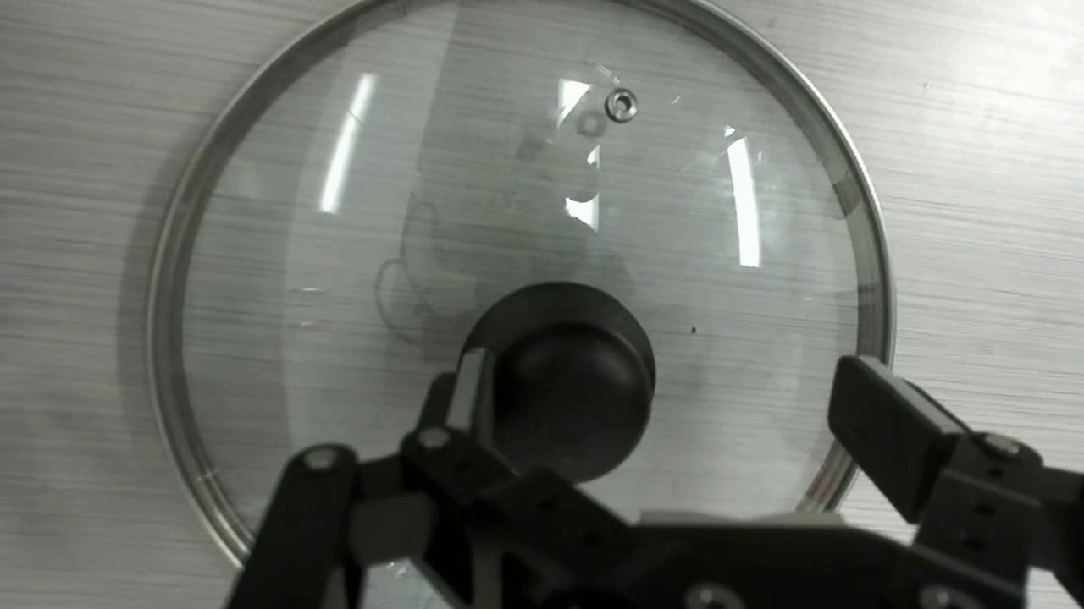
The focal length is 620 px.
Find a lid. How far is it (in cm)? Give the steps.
Pixel: (479, 149)
Opposite edges: (150, 293), (882, 231)
Apparent span = √((882 - 150)² + (293 - 231)²) = 735 px
Real span ≈ 24.5 cm
Depth = focal length × real span / apparent span = 620 × 24.5 / 735 = 20.7 cm
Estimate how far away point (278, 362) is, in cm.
20.9
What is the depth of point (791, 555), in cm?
9.1
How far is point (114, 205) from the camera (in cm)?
19.7
